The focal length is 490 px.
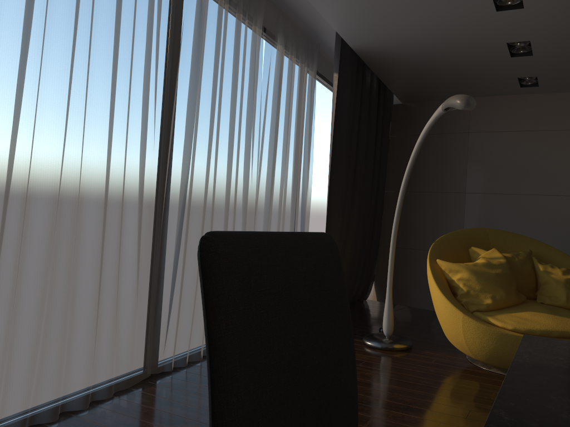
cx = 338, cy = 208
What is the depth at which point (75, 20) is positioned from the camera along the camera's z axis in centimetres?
216

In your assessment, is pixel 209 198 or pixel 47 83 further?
pixel 209 198

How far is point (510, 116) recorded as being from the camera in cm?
543

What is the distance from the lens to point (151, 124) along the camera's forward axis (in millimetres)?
2688

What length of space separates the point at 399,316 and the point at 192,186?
117 inches

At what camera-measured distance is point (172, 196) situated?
9.57 feet

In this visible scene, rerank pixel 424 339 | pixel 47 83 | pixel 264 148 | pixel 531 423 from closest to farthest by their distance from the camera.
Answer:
pixel 531 423 → pixel 47 83 → pixel 264 148 → pixel 424 339

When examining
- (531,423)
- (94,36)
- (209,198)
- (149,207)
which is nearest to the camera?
(531,423)

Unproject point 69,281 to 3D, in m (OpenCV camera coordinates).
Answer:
(-1.23, 0.33, 2.23)

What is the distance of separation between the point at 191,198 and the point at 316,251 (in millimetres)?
2481

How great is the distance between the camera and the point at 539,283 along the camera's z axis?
3.81 m

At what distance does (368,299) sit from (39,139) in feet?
15.4

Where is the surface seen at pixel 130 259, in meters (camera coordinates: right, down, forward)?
(-1.10, 0.27, 2.59)

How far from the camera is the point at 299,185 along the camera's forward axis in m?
4.57

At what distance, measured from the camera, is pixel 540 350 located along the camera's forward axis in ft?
3.12

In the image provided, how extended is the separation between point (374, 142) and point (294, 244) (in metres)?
4.75

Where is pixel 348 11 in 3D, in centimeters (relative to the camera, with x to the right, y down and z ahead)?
(7, -143, 353)

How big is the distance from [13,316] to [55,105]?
2.98 feet

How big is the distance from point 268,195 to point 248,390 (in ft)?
11.2

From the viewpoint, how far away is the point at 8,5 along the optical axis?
1931mm

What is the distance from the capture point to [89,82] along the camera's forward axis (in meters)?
2.35

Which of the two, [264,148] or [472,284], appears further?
[264,148]
